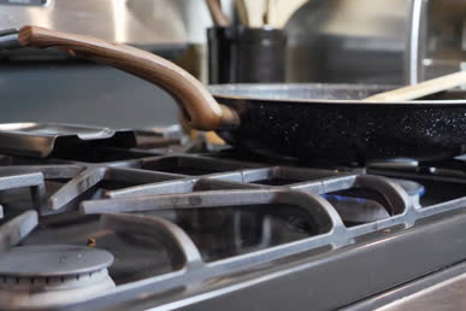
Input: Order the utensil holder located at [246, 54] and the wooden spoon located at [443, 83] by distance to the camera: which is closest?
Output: The wooden spoon is closer to the camera.
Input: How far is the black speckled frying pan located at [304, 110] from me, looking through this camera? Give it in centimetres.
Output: About 93.8 cm from the camera.
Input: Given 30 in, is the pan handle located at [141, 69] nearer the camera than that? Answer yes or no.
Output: no
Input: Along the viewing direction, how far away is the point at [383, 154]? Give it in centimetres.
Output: The camera is 95.7 cm from the point at [383, 154].
